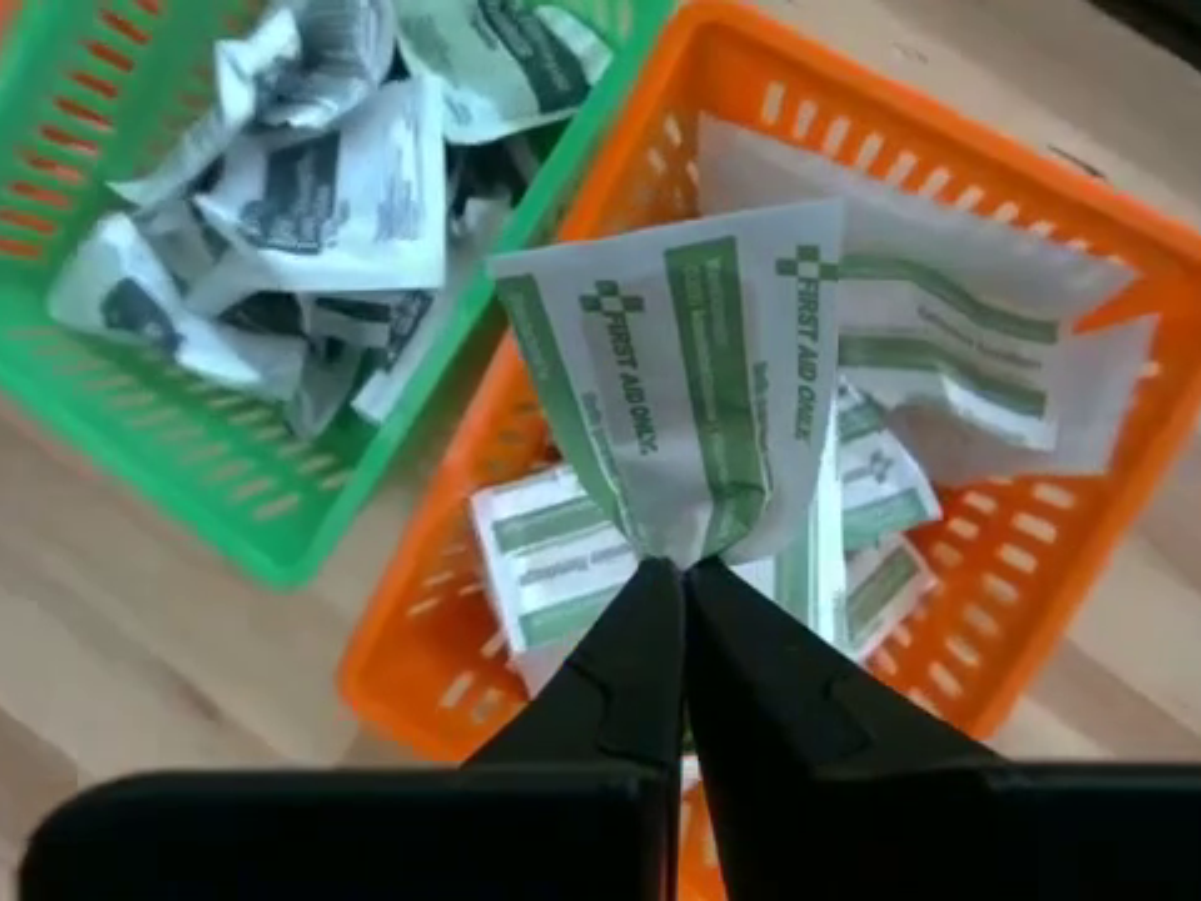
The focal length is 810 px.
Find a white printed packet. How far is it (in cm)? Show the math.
Location: (967, 291)
Endpoints: (851, 382), (918, 196)
Apparent span = √((918 − 851)² + (382 − 196)²) = 198 px
True span ≈ 4.0 cm
Depth = focal length × true span ÷ apparent span = 810 × 4.0 ÷ 198 = 16.4 cm
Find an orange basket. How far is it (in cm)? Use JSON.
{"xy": [1024, 539], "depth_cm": 15.7}
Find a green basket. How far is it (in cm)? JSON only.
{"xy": [101, 76], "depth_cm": 18.0}
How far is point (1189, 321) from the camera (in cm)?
14.1
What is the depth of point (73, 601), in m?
0.232
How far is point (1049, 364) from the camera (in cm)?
16.4
